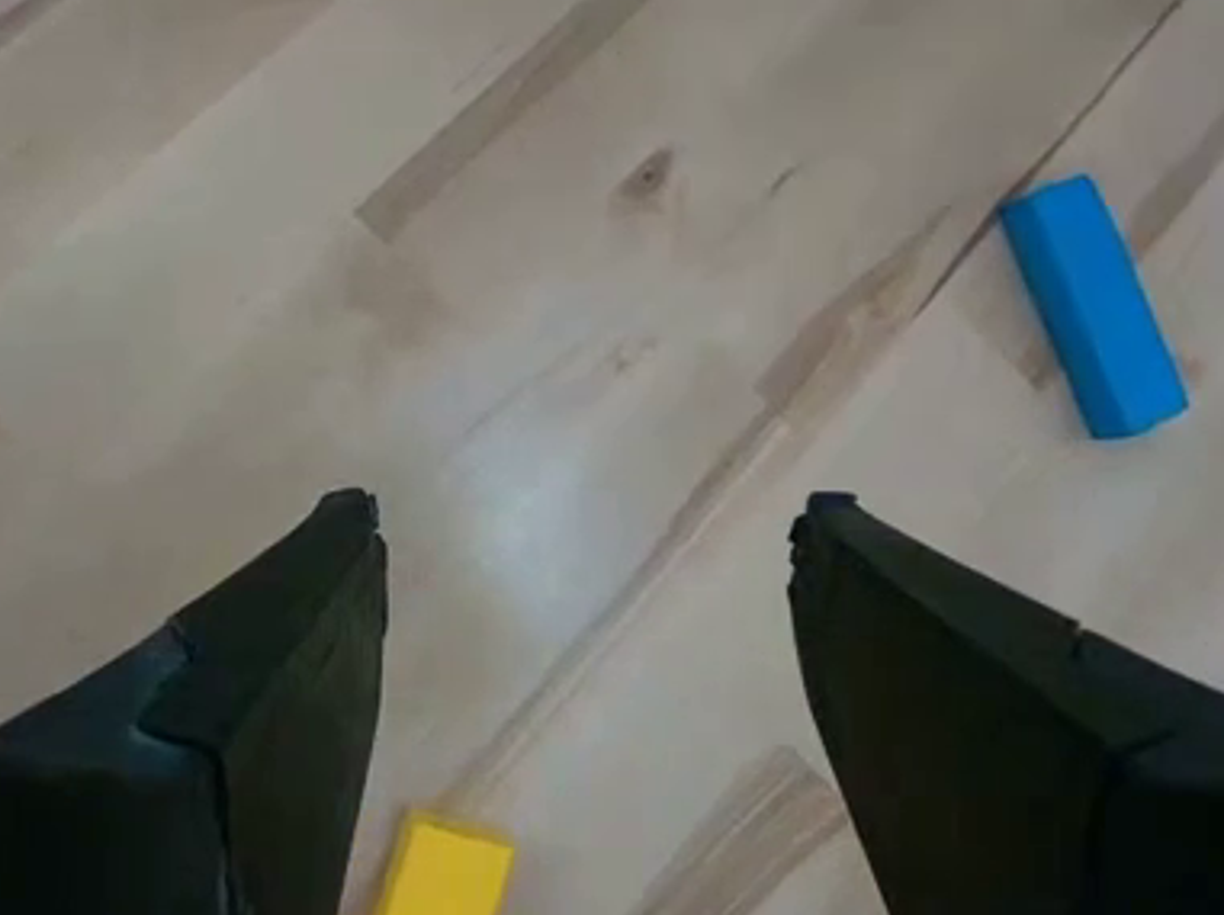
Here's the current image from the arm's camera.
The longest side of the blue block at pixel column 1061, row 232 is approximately eight centimetres.
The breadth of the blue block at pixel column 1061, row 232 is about three centimetres.
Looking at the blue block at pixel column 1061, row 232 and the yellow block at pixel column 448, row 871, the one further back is the blue block.
